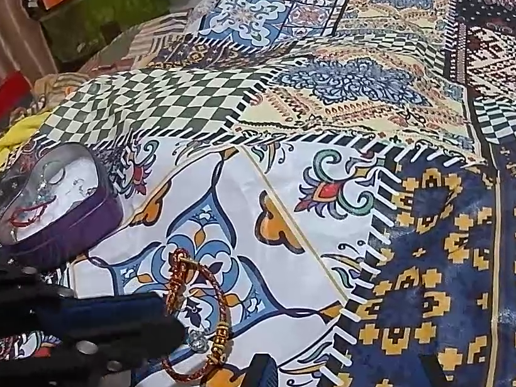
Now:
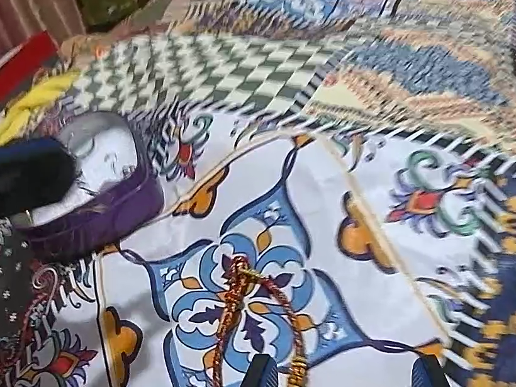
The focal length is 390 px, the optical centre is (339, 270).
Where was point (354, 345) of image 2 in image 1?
[271, 314]
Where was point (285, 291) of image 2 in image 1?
[217, 276]
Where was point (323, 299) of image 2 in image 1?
[247, 279]
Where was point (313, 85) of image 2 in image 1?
[242, 106]
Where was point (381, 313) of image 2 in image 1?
[293, 286]
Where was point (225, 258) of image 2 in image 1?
[170, 255]
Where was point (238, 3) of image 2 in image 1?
[192, 36]
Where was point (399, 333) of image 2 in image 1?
[307, 300]
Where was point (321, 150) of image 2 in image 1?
[243, 159]
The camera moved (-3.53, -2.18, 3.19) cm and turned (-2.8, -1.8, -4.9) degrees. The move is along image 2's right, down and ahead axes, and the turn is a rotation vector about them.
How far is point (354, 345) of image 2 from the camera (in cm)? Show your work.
Match in image 1: (271, 314)
Lens distortion: small
Without the rotation = (271, 314) rotated by (2.8, 1.8, 4.9) degrees = (281, 289)
Parallax in x = 281 - 354 = -73 px
Pixels from centre = 281 - 339 = -58 px
Depth = (focal length * move right - pixels from centre * move ahead) / parallax = (390 * (-3.53) - (-58) * 3.19) / (-73) = (-1376.7 - (-185.02)) / (-73) = -1191.68 / (-73) = 16.3 cm
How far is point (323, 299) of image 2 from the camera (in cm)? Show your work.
Match in image 1: (247, 279)
Lens distortion: small
Without the rotation = (247, 279) rotated by (2.8, 1.8, 4.9) degrees = (260, 253)
Parallax in x = 260 - 323 = -63 px
Pixels from centre = 260 - 339 = -79 px
Depth = (focal length * move right - pixels from centre * move ahead) / parallax = (390 * (-3.53) - (-79) * 3.19) / (-63) = (-1376.7 - (-252.01)) / (-63) = -1124.69 / (-63) = 17.9 cm
